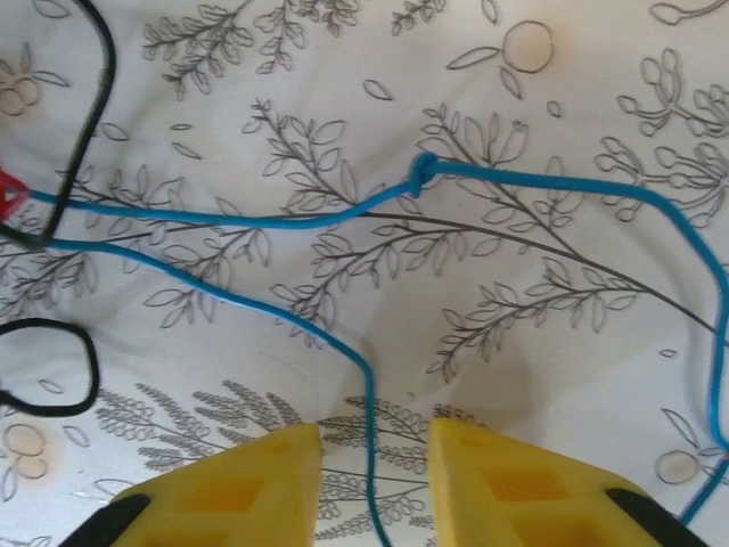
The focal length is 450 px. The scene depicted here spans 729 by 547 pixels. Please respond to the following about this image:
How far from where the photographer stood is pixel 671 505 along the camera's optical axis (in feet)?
0.307

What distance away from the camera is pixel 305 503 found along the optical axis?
0.256 ft

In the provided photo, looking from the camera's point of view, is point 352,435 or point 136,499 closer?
point 136,499

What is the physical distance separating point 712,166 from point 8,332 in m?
0.142

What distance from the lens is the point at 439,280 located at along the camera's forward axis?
0.087 metres

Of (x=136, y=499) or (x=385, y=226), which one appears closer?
(x=136, y=499)

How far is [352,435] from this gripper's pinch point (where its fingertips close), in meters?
0.005

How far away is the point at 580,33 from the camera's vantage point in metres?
0.078

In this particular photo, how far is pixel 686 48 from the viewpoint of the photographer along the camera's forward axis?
77 millimetres

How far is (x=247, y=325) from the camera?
0.294 feet

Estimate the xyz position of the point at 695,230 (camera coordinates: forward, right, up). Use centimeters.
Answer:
(8.3, 6.2, 0.8)

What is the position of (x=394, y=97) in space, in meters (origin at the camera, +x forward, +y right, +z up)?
(0.081, 0.005, 0.032)

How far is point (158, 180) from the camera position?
0.279 ft

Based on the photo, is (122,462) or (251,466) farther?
(122,462)

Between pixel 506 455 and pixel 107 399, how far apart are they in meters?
0.081

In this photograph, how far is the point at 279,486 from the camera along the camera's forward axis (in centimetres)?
6.6

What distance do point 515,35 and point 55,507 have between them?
137 millimetres

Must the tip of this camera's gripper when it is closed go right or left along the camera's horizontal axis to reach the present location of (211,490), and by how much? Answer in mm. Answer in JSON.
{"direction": "left", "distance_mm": 26}

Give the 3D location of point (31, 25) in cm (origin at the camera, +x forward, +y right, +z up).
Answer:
(8.1, -6.2, 4.5)

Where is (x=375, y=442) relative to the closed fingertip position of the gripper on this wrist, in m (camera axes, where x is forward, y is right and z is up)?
(0.000, 0.000, 0.000)

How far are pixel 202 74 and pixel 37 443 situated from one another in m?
0.086

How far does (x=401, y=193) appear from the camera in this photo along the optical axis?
3.30 inches

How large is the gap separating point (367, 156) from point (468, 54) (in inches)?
1.00
